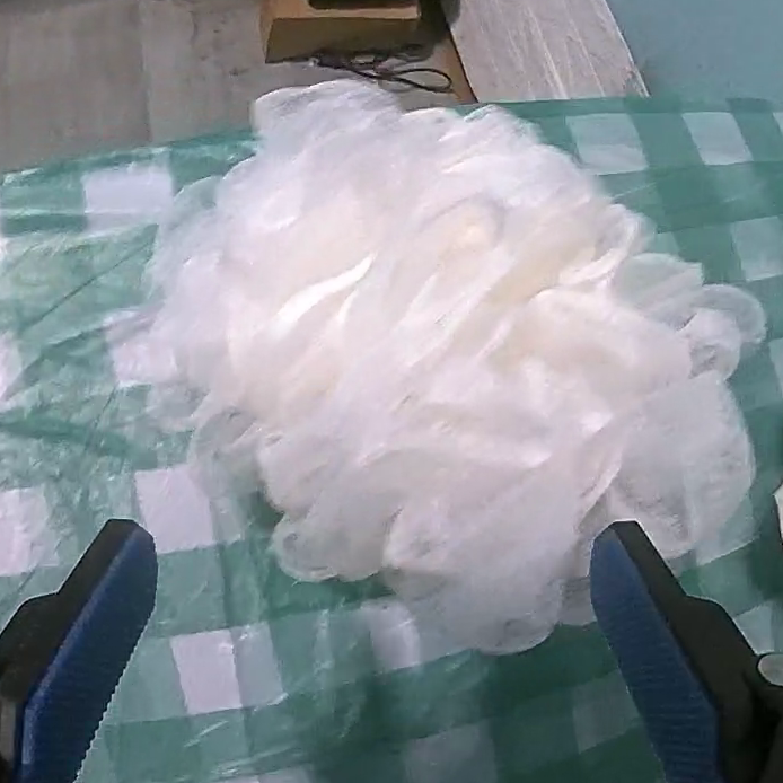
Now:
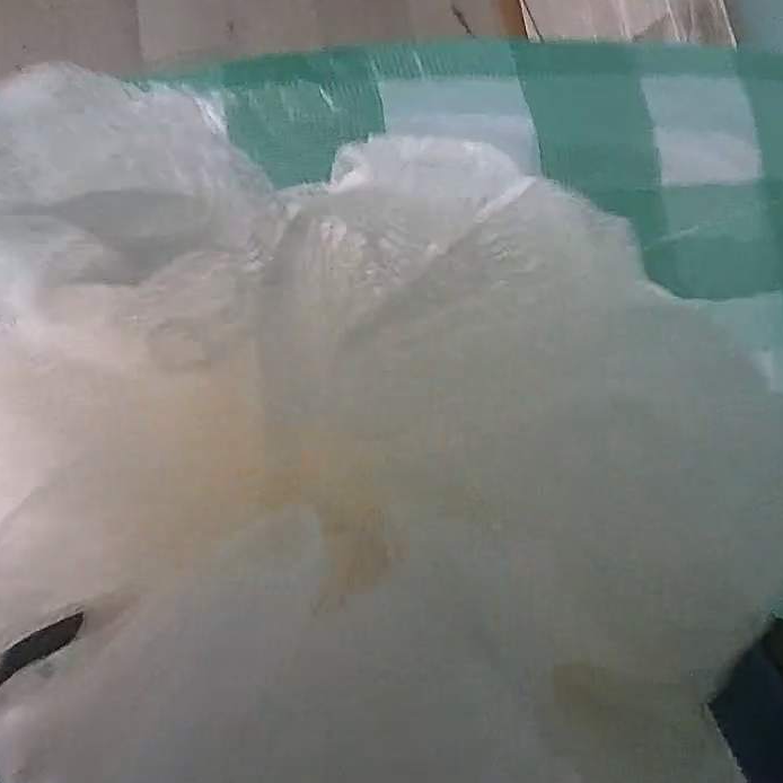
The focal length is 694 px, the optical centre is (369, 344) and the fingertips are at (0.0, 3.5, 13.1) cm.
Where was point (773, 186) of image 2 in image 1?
[657, 172]
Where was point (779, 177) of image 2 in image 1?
[660, 167]
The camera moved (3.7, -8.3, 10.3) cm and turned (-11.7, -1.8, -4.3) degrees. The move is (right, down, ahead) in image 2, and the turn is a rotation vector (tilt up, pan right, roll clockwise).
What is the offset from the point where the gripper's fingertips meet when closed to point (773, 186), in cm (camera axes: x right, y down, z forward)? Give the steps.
Match in image 1: (657, 172)
Lens distortion: significant, but it mostly cancels in the depth
With the camera's turn undone = (657, 172) rotated by (11.7, 1.8, 4.3) degrees = (724, 33)
Disparity in y = 33 - 186 = -153 px
Pixels from centre = 33 - 344 = -311 px
Depth = (focal length * move down - pixels from centre * move ahead) / disparity = (694 * (-8.3) - (-311) * 10.3) / (-153) = (-5760.2 - (-3203.3)) / (-153) = -2556.9 / (-153) = 16.7 cm
Right of the camera: about 11.3 cm
Down from the camera: about -4.4 cm
Offset = (right, down, depth) - fingertips = (11.3, -4.4, 16.7) - (0.0, 3.5, 13.1) = (11.3, -7.9, 3.6) cm
Would closing now pinch that exact spot? no
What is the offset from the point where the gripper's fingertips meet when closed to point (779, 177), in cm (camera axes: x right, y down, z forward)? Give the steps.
Match in image 1: (660, 167)
Lens distortion: significant, but it mostly cancels in the depth
With the camera's turn undone = (660, 167) rotated by (11.7, 1.8, 4.3) degrees = (728, 28)
Disparity in y = 28 - 177 = -149 px
Pixels from centre = 28 - 344 = -316 px
Depth = (focal length * move down - pixels from centre * move ahead) / disparity = (694 * (-8.3) - (-316) * 10.3) / (-149) = (-5760.2 - (-3254.8)) / (-149) = -2505.4 / (-149) = 16.8 cm
Right of the camera: about 11.6 cm
Down from the camera: about -4.7 cm
Offset = (right, down, depth) - fingertips = (11.6, -4.7, 16.8) - (0.0, 3.5, 13.1) = (11.6, -8.2, 3.7) cm
Would closing now pinch that exact spot? no
